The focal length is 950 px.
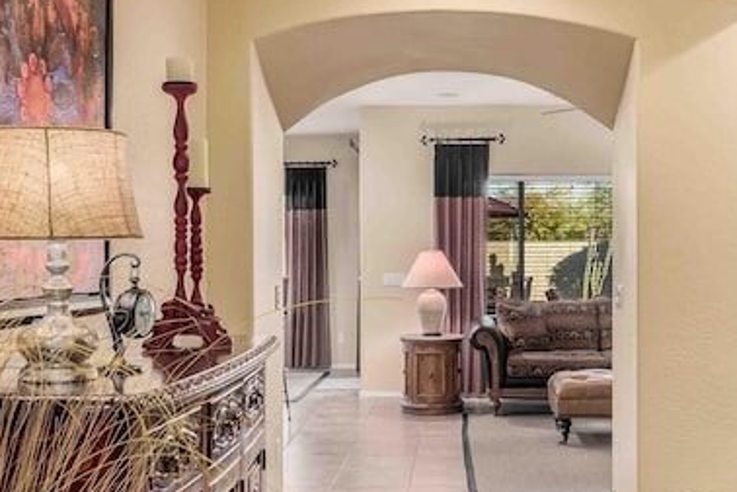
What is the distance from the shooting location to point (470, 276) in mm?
9040

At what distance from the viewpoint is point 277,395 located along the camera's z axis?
15.3 feet

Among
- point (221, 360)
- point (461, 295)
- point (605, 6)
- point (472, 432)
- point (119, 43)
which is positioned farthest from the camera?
point (461, 295)

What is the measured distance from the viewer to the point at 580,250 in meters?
9.23

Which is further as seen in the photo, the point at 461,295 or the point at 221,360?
the point at 461,295

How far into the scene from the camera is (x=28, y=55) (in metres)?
2.44

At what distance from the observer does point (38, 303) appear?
2398 mm

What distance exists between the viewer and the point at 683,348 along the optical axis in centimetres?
411

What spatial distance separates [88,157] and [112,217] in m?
0.12

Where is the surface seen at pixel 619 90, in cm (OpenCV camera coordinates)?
(122, -75, 456)

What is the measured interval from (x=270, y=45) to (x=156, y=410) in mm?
2950

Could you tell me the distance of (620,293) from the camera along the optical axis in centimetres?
452

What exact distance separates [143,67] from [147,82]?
0.06 meters

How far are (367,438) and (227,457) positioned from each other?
4.90 metres

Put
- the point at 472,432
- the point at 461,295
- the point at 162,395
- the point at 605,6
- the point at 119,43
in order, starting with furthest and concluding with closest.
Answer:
the point at 461,295
the point at 472,432
the point at 605,6
the point at 119,43
the point at 162,395

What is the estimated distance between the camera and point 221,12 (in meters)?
4.34

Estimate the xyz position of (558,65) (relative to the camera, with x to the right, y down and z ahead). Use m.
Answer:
(0.94, -0.89, 4.67)

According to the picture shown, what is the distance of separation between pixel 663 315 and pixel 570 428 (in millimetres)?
3125

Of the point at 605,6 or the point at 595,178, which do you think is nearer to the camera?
the point at 605,6

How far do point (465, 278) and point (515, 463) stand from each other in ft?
10.0

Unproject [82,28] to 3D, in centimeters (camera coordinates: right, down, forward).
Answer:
(-80, -62, 279)

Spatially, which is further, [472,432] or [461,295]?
[461,295]

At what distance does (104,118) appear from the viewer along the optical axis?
9.64 ft
